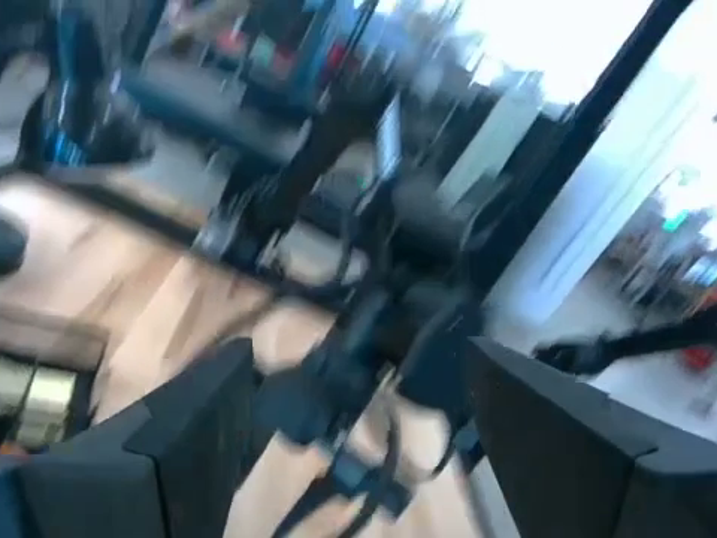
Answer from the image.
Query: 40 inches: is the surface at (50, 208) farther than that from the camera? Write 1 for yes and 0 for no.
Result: 0
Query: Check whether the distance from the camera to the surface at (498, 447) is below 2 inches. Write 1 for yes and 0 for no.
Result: 0
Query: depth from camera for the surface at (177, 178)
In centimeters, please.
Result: around 84.7 centimeters
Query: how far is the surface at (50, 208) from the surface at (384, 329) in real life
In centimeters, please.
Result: around 56.2 centimeters
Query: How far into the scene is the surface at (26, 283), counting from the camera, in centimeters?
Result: around 49.8 centimeters
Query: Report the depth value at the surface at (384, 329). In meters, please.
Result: around 0.306 meters
